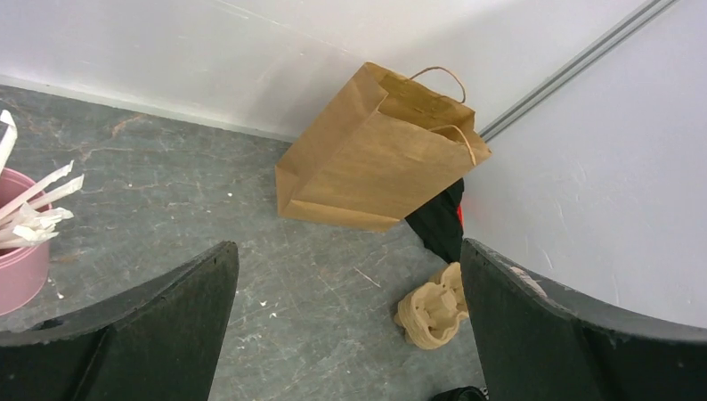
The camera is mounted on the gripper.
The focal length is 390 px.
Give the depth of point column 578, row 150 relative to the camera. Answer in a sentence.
Point column 578, row 150 sits 87.3 centimetres from the camera.
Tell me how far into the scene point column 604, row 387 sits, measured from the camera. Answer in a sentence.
Point column 604, row 387 lies at roughly 6.4 centimetres from the camera.
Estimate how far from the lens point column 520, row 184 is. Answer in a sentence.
The camera is separated from point column 520, row 184 by 97.6 centimetres.
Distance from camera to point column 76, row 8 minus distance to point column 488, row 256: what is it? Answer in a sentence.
The range offset of point column 76, row 8 beyond point column 488, row 256 is 40.2 centimetres.
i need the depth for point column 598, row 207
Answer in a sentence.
The range from the camera to point column 598, row 207 is 82.8 centimetres.
